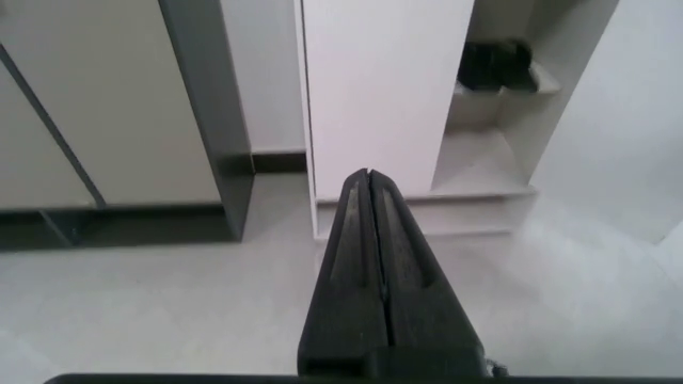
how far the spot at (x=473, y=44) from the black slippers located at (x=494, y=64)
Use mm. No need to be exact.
Roughly 72 millimetres.

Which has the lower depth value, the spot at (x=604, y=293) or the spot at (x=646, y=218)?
Should be the spot at (x=646, y=218).

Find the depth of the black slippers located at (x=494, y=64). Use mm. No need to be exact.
I'd say 667 millimetres.

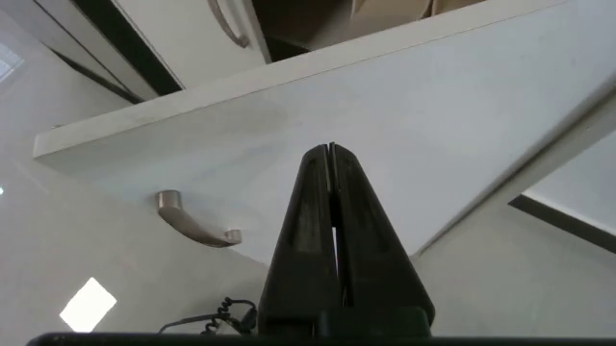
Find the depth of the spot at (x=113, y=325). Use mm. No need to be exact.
I'd say 914 millimetres.

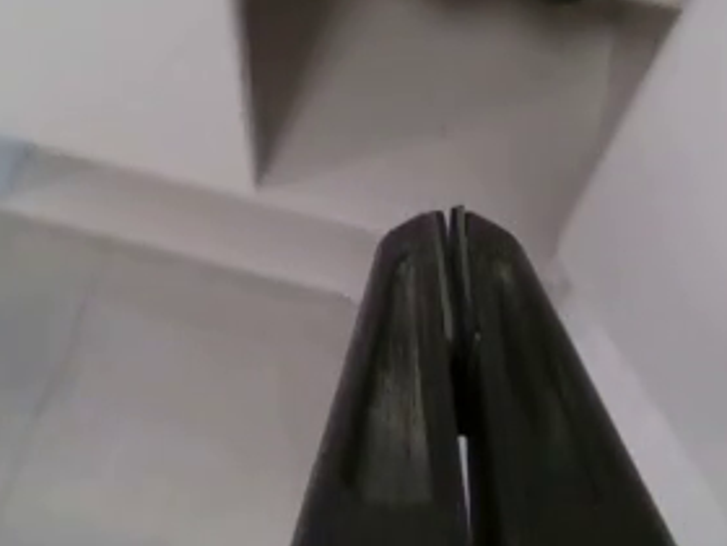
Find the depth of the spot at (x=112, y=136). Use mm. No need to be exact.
I'd say 725 millimetres.

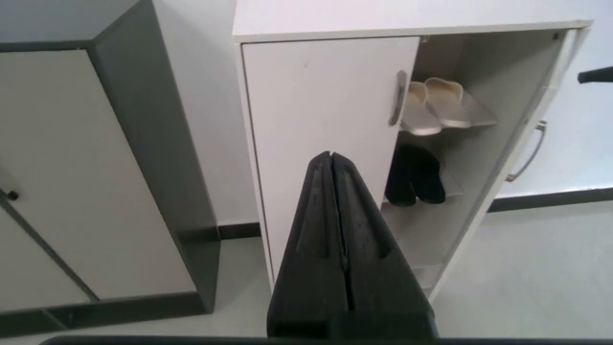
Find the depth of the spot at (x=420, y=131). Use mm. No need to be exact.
I'd say 561 millimetres.

